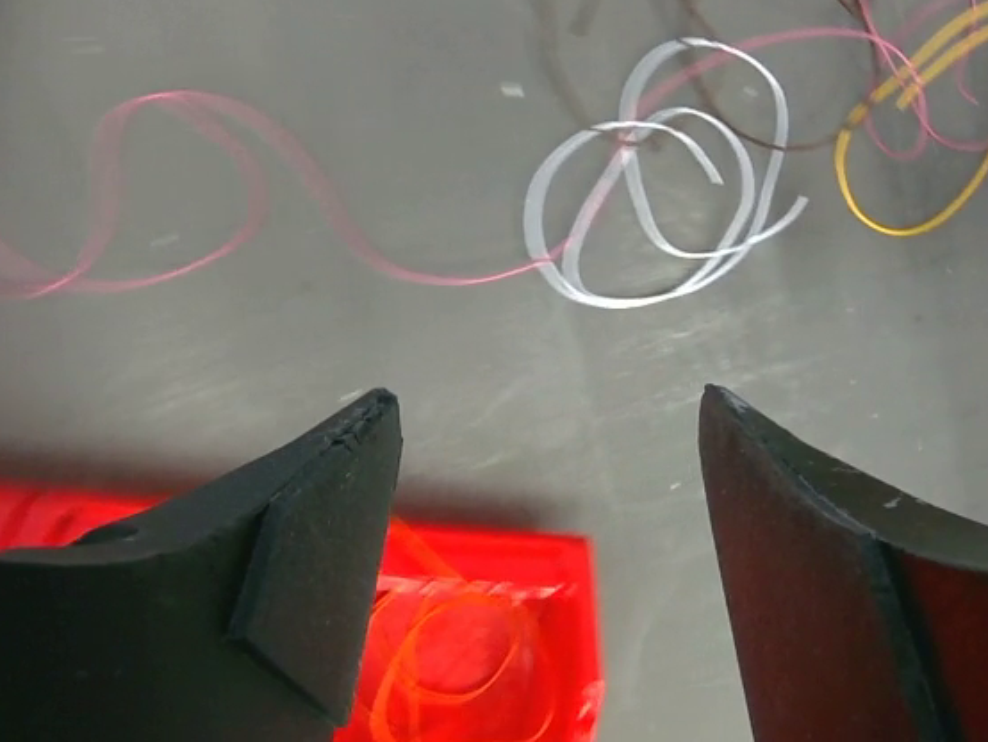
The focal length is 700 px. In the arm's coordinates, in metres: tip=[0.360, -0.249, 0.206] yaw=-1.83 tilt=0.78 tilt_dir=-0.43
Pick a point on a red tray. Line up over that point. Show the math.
Red tray: pixel (543, 571)
Going straight down, the gripper lands at: (488, 315)
Gap right in the picture ≈ 0.021 m
Gap up in the picture ≈ -0.112 m
Picture right, in the arm's axes = (cos(yaw), sin(yaw)) = (cos(-1.83), sin(-1.83)) = (-0.256, -0.967)
Picture up, in the arm's axes = (-sin(yaw), cos(yaw)) = (0.967, -0.256)
Move = gap right × picture right + gap up × picture up = 0.021 × (-0.256, -0.967) + (-0.112) × (0.967, -0.256) = (-0.114, 0.008) m
Goal = tip + move = (0.360, -0.249) + (-0.114, 0.008) = (0.246, -0.241) m
Length of the move = √((-0.114)² + 0.008²) = 0.114 m
Lined up before the move (within 0.02 m)? 0.114 ≥ 0.02, so no
